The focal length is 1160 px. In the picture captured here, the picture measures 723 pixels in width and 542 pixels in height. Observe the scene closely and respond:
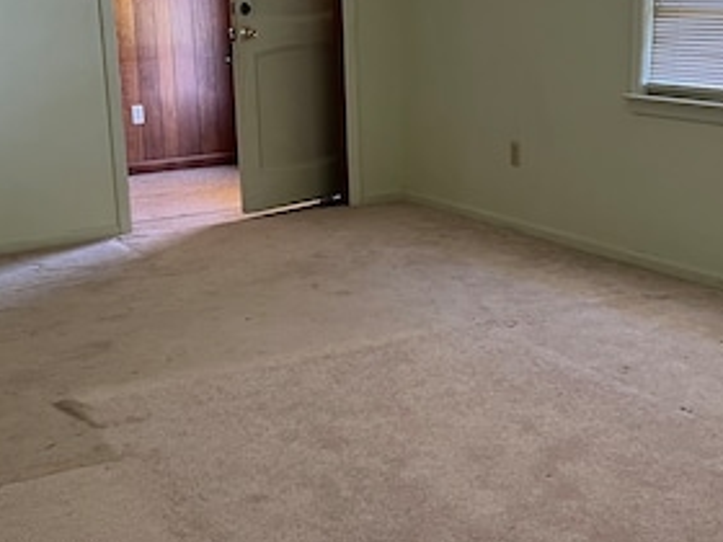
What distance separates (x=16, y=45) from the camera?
538cm

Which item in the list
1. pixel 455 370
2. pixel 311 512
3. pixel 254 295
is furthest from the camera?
pixel 254 295

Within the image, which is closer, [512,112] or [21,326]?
[21,326]

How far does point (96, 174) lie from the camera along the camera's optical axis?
18.7 feet

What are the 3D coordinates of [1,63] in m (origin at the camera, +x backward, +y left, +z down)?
(-5.36, 1.68, -0.97)

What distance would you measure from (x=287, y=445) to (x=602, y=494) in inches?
33.5

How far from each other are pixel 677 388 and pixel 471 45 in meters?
2.73

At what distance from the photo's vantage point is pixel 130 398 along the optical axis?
3.56 meters

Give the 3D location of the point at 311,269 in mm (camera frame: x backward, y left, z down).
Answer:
(-5046, 220, -7)

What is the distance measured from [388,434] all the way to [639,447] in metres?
0.67

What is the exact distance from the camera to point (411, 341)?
403cm

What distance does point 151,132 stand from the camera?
7.74m

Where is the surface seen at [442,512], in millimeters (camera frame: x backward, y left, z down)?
(-2775, -191, 568)

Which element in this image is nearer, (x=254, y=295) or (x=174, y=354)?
(x=174, y=354)

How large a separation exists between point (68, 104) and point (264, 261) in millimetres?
1290

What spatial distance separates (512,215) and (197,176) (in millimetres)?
2618

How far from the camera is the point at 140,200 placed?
678 centimetres

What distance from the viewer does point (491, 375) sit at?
3.67 m

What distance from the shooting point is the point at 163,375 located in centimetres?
377

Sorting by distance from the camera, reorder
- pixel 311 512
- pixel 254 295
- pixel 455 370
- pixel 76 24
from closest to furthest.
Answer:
pixel 311 512 → pixel 455 370 → pixel 254 295 → pixel 76 24

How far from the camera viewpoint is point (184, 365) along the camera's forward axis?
3861 millimetres

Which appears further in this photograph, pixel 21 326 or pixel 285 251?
pixel 285 251

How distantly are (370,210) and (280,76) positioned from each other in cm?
87
